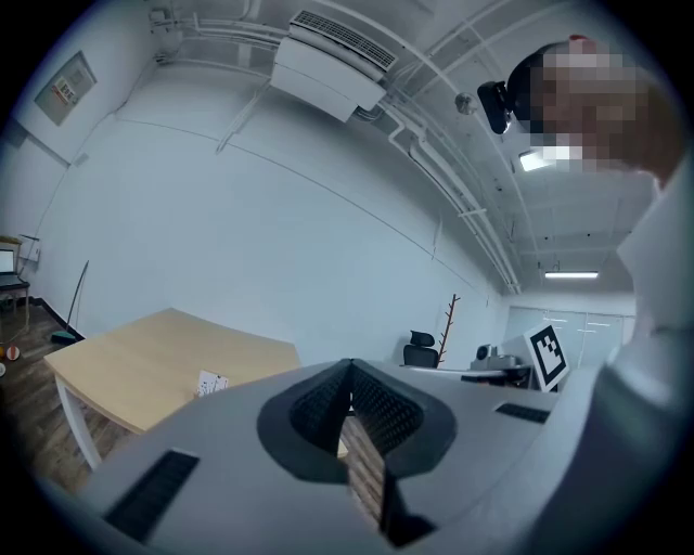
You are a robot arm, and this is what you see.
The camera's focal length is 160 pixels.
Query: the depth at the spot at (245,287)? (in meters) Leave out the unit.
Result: 1.06
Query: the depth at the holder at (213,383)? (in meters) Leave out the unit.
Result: 0.43
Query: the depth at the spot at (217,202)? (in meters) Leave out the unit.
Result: 0.95
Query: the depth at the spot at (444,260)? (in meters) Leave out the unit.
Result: 2.09
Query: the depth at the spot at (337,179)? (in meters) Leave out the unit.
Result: 1.38
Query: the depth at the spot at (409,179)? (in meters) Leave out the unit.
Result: 1.80
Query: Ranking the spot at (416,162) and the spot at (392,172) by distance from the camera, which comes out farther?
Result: spot at (392,172)
